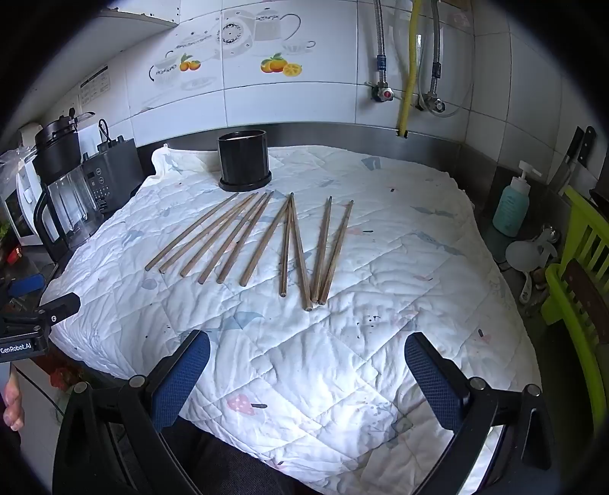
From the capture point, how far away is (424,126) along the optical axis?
1.561ft

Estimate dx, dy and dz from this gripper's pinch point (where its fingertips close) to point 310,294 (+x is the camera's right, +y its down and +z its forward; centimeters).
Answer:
(0.4, -0.4, 11.0)

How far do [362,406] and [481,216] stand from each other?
477 mm

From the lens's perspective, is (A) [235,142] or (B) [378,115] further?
(B) [378,115]

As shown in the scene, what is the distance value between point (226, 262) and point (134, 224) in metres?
0.263

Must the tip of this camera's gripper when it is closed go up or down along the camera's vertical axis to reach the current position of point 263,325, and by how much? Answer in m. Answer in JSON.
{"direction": "down", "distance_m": 0.022}

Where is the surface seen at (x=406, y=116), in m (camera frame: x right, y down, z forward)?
(0.248, -0.362, 0.455)

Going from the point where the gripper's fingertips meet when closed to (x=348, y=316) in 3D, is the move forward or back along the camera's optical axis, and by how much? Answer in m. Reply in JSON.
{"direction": "forward", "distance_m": 0.087}

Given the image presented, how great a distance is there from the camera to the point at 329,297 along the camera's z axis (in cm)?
23.7

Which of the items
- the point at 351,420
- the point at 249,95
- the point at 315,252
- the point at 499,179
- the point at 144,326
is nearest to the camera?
the point at 351,420

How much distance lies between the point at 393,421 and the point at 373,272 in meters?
0.166

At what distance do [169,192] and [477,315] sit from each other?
2.015 feet

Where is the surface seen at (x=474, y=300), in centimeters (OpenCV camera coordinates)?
(20.4, 4.6, 22.6)

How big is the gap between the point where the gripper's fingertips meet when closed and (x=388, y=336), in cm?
10.2

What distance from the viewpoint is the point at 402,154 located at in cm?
51.2

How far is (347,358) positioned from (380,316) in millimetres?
52

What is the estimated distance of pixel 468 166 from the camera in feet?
1.530

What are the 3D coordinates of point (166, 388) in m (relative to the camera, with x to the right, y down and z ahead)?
(-0.049, 0.044, 0.063)

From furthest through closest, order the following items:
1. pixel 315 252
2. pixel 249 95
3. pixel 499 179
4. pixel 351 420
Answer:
pixel 249 95 → pixel 499 179 → pixel 315 252 → pixel 351 420

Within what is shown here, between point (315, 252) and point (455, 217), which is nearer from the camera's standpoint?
point (315, 252)

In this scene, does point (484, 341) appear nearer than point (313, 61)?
Yes

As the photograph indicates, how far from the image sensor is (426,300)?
0.746ft

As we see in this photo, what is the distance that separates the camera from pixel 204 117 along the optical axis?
19.29 inches

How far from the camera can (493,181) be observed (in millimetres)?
370

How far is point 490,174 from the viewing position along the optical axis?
37.7cm

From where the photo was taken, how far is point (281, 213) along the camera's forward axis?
1.177 feet

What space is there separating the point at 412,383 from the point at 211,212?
38.0 centimetres
